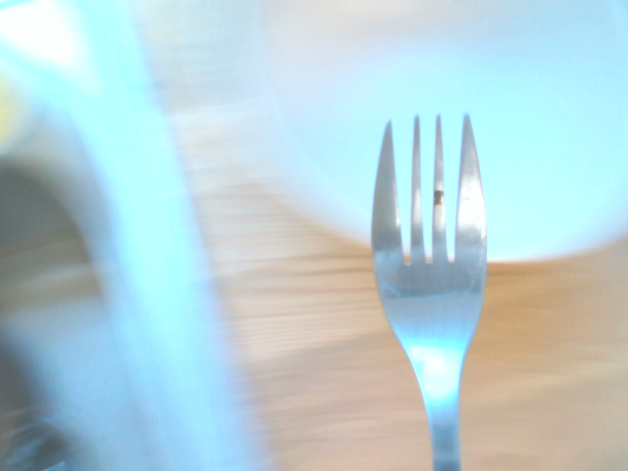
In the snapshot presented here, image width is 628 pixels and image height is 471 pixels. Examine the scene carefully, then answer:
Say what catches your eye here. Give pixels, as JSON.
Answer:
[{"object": "fork", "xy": [431, 285]}]

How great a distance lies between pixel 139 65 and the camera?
1.025 feet

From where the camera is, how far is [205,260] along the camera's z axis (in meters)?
0.303
